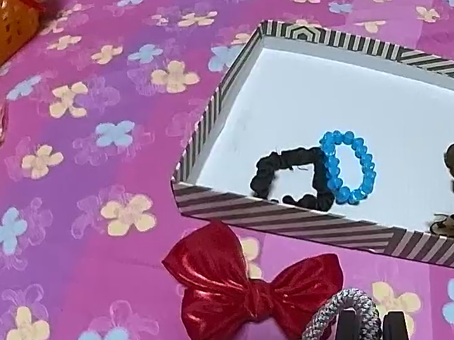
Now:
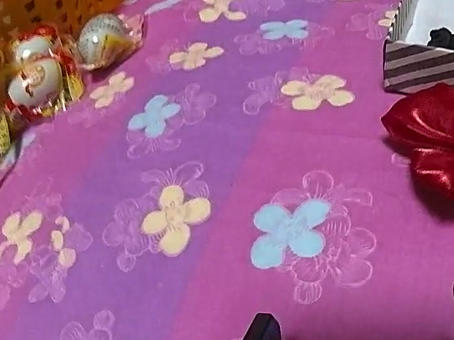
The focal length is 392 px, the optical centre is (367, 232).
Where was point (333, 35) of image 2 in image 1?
[153, 142]
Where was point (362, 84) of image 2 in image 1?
[164, 206]
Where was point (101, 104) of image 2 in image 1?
out of view
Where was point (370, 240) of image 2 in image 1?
out of view
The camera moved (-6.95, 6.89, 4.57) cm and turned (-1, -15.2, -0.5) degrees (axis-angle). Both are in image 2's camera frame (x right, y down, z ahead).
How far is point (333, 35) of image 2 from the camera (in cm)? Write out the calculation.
In image 1: (153, 142)
Lens distortion: too large to triangulate
Depth ≈ 26.7 cm
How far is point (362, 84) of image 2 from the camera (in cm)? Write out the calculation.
In image 1: (164, 206)
Lens distortion: too large to triangulate
Depth ≈ 23.5 cm
